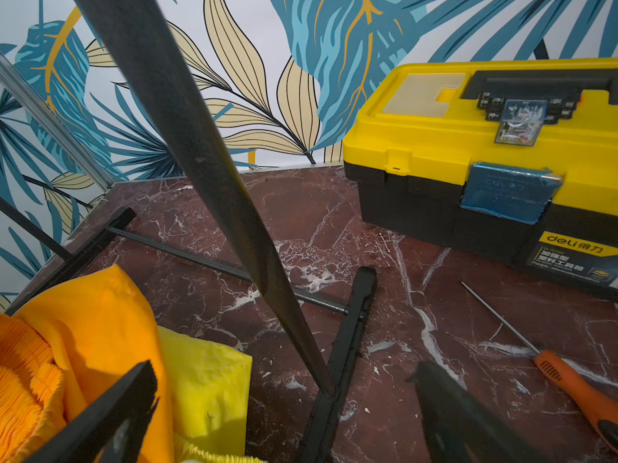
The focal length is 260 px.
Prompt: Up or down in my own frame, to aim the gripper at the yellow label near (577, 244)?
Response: In the gripper frame, the vertical direction toward the yellow label near (577, 244) is down.

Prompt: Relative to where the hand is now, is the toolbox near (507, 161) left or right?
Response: With respect to the fingers, the toolbox near (507, 161) is located on the right.

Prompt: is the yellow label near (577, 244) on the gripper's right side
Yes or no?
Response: Yes.

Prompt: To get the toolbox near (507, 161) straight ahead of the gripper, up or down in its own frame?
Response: In the gripper's own frame, pointing straight at the toolbox near (507, 161) requires the gripper to move up.

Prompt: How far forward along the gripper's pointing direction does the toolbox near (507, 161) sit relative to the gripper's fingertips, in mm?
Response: The axial distance from the jaws to the toolbox near (507, 161) is 183mm.

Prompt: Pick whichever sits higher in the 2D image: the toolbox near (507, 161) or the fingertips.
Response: In the 2D image, the toolbox near (507, 161) appears higher than the fingertips.

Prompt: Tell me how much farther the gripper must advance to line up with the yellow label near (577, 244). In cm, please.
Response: Along the gripper's pointing direction, the yellow label near (577, 244) lies ahead of the fingertips by 16.7cm.

